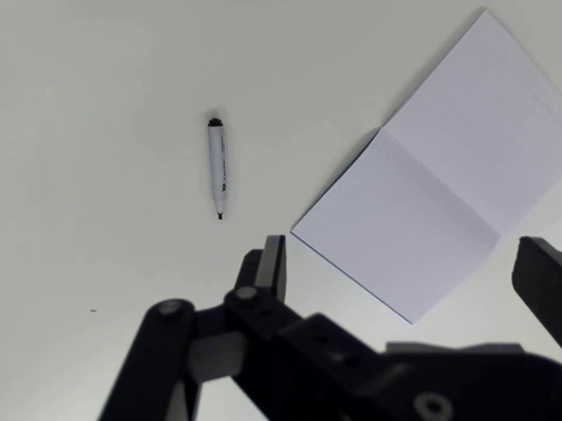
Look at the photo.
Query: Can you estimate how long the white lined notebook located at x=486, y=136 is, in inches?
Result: 14 inches
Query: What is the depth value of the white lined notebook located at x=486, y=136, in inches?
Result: 21 inches
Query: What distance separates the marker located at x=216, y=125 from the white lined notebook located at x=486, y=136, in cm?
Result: 33 centimeters
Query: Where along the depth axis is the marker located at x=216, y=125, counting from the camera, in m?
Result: 0.47 meters
